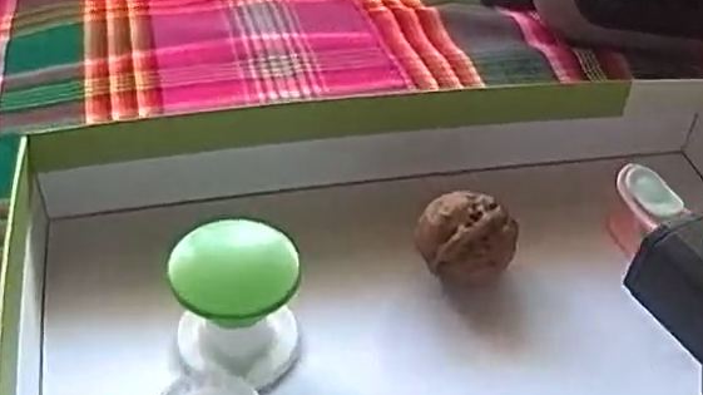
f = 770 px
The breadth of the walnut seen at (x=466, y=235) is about 0.030 m.
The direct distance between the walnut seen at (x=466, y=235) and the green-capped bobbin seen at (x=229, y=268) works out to 0.067 m.
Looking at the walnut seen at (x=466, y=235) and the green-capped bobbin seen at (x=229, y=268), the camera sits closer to the green-capped bobbin.
